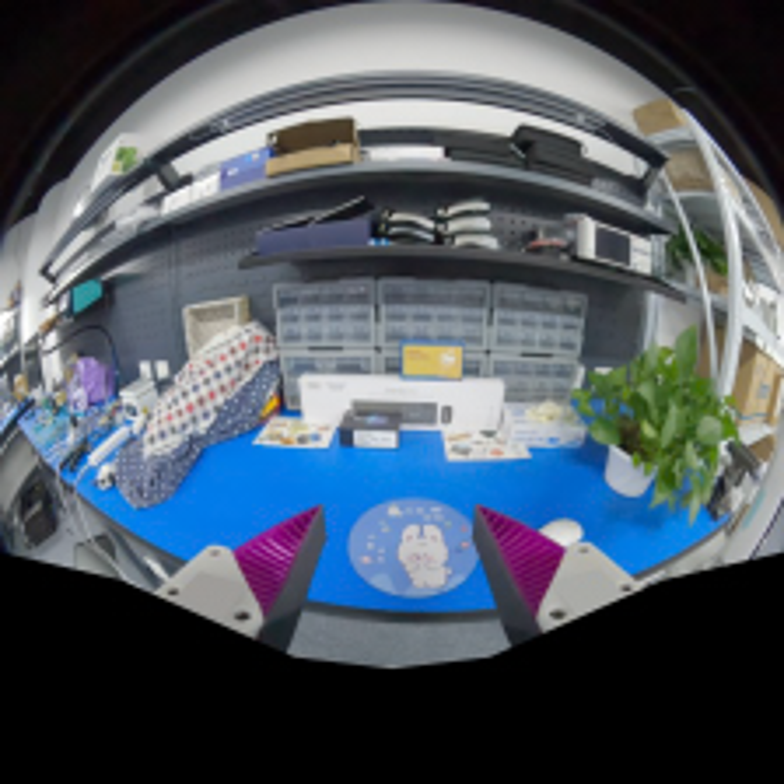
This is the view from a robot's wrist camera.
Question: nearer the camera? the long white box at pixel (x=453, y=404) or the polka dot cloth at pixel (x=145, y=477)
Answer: The polka dot cloth

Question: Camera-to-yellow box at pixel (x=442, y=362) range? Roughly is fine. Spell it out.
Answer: Seventy-three centimetres

